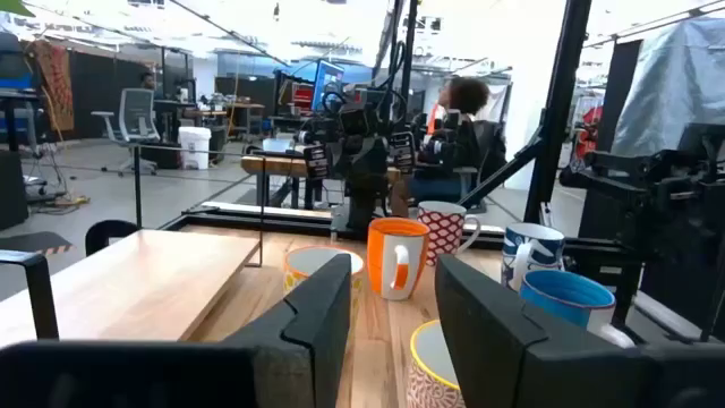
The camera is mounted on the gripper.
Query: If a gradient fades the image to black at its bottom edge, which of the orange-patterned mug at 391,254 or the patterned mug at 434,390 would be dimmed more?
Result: the patterned mug
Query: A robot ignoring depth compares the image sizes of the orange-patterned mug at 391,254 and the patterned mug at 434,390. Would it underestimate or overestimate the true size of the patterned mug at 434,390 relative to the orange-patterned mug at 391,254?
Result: overestimate
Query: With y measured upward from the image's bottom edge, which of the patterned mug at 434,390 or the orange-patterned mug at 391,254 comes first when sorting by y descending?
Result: the orange-patterned mug
